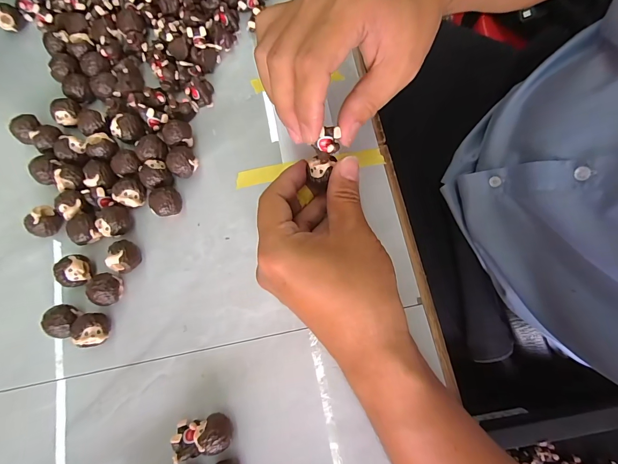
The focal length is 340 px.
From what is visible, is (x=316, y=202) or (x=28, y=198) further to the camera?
(x=28, y=198)

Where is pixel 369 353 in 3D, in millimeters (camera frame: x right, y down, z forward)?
(34, 68, 190)

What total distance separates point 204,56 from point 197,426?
1.000 ft

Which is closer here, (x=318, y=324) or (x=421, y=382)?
(x=421, y=382)

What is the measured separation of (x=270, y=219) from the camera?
0.215 metres

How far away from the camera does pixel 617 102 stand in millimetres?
260

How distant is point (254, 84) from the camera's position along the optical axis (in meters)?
0.319

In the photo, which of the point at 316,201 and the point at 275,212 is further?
the point at 316,201

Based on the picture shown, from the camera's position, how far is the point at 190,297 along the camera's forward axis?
0.278 meters

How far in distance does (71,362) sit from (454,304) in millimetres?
397

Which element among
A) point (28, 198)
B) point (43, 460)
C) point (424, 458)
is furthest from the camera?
point (28, 198)

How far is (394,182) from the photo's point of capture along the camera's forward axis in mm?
299

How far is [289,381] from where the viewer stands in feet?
0.851

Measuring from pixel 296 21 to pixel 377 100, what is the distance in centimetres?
6.9

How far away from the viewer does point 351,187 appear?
23.6cm

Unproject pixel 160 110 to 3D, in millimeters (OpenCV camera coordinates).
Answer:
(-135, -110, 309)

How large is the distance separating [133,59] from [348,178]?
242mm

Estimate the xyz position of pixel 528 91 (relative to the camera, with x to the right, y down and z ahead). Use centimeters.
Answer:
(23.1, -14.8, 36.0)

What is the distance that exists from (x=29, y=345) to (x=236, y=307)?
170mm

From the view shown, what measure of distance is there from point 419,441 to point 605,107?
11.22 inches

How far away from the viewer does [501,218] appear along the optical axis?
1.116 feet

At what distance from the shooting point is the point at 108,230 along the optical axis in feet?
0.905

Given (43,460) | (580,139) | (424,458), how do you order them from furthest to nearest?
(580,139) → (43,460) → (424,458)
